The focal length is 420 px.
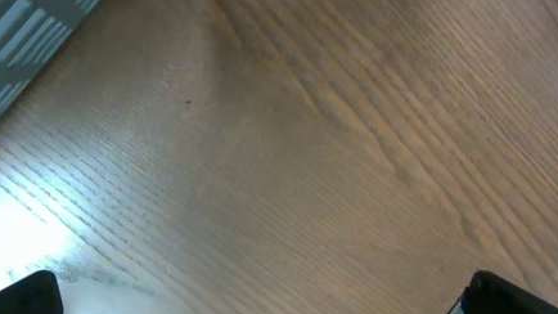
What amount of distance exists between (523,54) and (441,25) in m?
0.086

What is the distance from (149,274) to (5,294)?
234 mm

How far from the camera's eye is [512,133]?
374mm

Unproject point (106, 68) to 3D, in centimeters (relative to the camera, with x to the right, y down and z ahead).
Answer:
(-11.7, -5.9, 27.4)

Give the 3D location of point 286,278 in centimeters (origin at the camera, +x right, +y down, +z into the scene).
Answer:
(0.5, 9.6, 33.2)

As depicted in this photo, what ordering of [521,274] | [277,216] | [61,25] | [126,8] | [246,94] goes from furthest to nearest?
1. [521,274]
2. [277,216]
3. [246,94]
4. [126,8]
5. [61,25]

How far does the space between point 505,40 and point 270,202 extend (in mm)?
243

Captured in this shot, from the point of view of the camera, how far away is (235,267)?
31.9cm

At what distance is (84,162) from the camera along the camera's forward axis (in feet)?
0.912

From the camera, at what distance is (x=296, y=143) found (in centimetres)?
31.9

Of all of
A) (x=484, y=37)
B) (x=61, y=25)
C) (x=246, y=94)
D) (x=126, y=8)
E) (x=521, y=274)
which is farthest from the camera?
(x=521, y=274)

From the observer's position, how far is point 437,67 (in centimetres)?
34.4

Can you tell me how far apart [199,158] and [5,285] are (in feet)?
0.514

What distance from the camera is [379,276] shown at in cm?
35.6

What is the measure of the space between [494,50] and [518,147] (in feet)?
0.291

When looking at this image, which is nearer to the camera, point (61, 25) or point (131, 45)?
point (61, 25)

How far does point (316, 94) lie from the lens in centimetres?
31.8

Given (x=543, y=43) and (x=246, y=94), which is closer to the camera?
(x=246, y=94)

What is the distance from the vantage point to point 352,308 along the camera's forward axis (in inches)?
13.90

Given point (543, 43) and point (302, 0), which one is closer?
point (302, 0)

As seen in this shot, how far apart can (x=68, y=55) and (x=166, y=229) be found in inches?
5.36

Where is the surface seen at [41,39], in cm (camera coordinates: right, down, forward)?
(-12.1, -6.0, 20.5)

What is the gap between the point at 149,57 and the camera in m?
0.281
